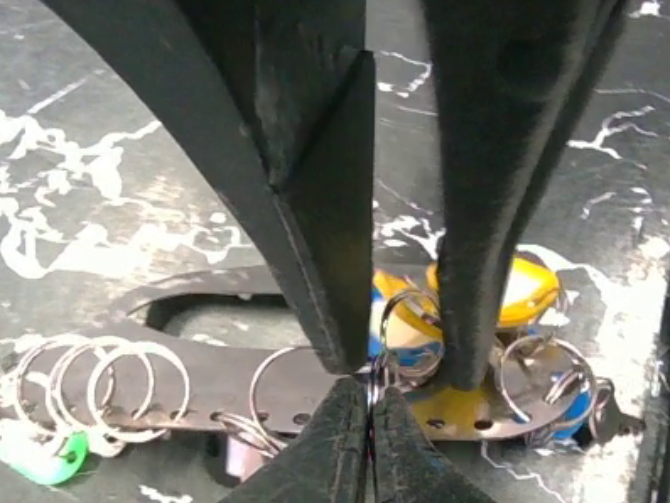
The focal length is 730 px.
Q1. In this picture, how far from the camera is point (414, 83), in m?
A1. 0.257

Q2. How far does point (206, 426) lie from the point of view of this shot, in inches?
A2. 6.9

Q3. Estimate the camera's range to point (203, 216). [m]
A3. 0.249

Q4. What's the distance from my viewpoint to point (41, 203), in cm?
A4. 26.0

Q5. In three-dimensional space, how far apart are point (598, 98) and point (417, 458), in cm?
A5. 18.6

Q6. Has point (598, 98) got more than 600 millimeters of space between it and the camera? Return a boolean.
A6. false

